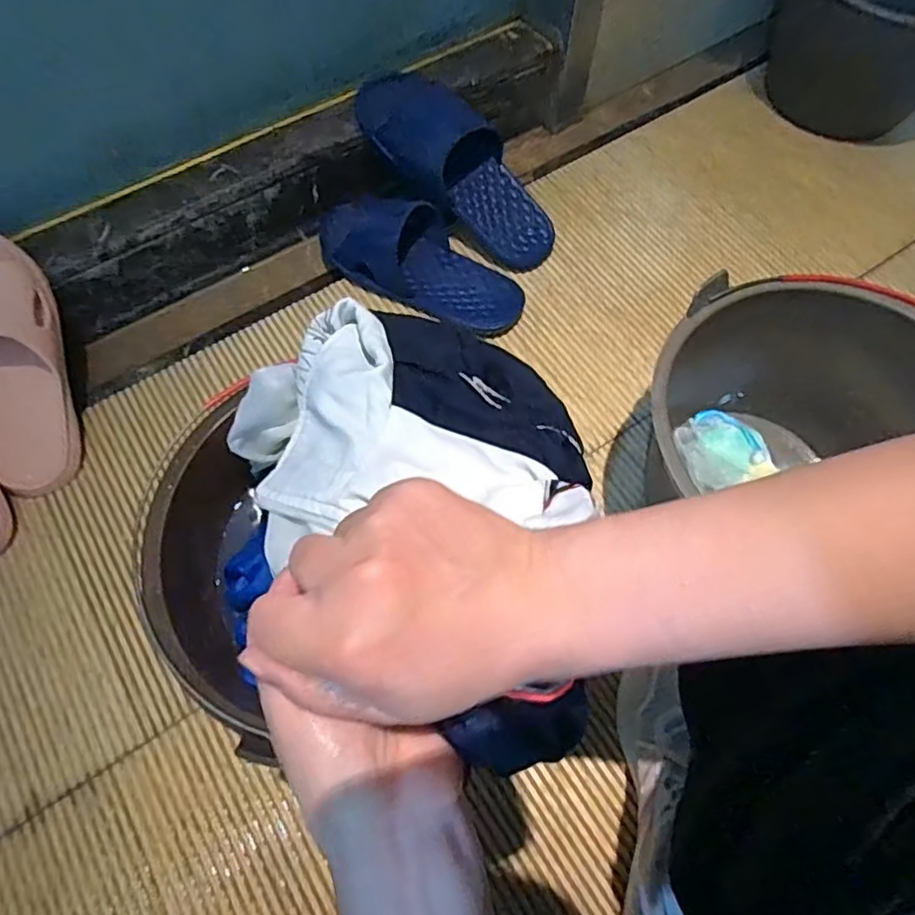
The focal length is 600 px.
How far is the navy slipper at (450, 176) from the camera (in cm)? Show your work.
Opposite edges: (366, 83), (548, 257)
Physical size across the view ~ 29.3 cm
Size in pixels = sqrt((548 - 366)**2 + (257 - 83)**2) = 252 px
Depth = focal length * physical size / size in pixels = 600 * 29.3 / 252 = 69.8 cm
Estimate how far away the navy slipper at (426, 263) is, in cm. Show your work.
Opposite edges: (320, 222), (525, 305)
Physical size across the view ~ 25.6 cm
Size in pixels = sqrt((525 - 320)**2 + (305 - 222)**2) = 221 px
Depth = focal length * physical size / size in pixels = 600 * 25.6 / 221 = 69.5 cm
